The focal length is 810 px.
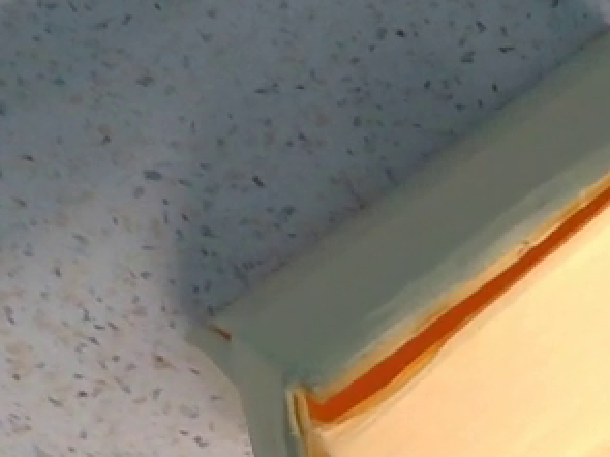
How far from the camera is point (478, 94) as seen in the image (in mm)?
237

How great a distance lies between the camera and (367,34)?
0.234 metres

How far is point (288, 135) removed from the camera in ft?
0.753

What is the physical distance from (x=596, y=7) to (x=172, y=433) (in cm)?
17.6

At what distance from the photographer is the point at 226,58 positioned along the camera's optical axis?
22.8 centimetres

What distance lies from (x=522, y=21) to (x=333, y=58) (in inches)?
2.27

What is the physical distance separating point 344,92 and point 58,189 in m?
0.085

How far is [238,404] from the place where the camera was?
0.223m

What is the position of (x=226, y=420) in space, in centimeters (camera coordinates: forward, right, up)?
(22.2, -2.2, -5.4)

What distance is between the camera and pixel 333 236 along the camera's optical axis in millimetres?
229

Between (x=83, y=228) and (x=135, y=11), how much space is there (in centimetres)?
6.2

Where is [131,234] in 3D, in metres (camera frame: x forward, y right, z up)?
(0.223, -0.048, -0.002)

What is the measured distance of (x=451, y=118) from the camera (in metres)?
0.236

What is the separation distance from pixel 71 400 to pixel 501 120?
14.4cm

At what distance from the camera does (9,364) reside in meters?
0.217

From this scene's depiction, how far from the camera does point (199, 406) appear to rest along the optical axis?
0.223m

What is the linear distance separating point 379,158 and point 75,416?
11.2cm

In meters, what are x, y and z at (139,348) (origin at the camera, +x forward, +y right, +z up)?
(0.221, -0.046, -0.033)
